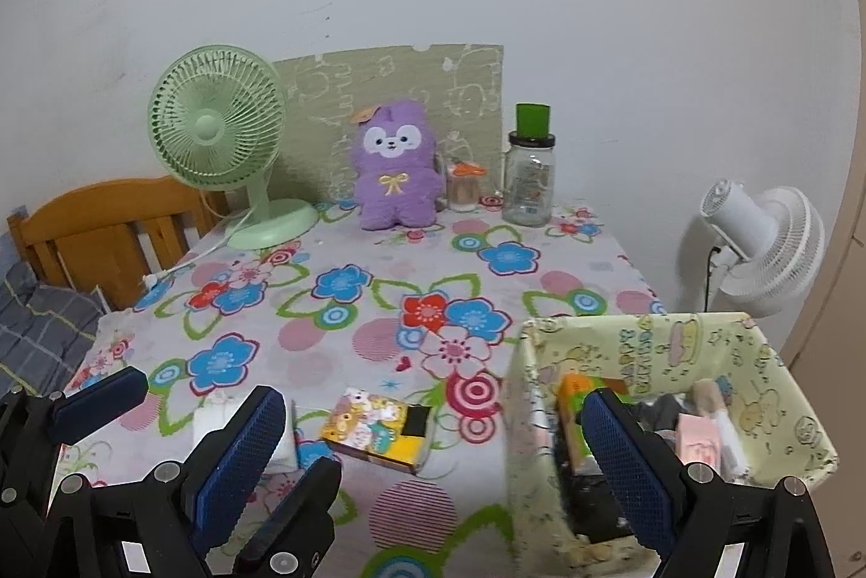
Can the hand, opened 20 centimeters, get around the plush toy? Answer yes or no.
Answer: Yes
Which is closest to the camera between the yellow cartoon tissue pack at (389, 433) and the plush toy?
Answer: yellow cartoon tissue pack
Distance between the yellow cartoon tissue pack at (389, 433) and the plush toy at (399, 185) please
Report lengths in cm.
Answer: 40.1
